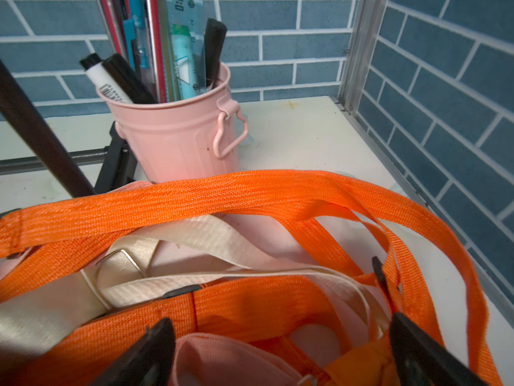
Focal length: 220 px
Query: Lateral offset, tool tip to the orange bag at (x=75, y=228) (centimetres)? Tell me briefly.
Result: Around 13.7cm to the left.
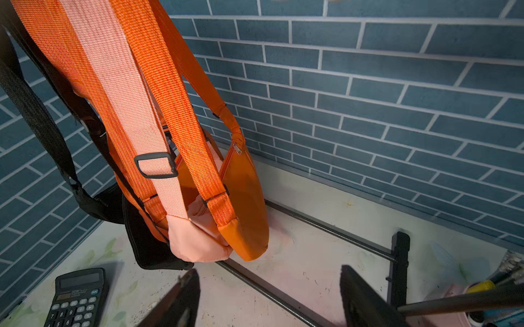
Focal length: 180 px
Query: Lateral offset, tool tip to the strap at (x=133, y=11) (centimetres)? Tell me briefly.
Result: Around 10.1cm to the left.
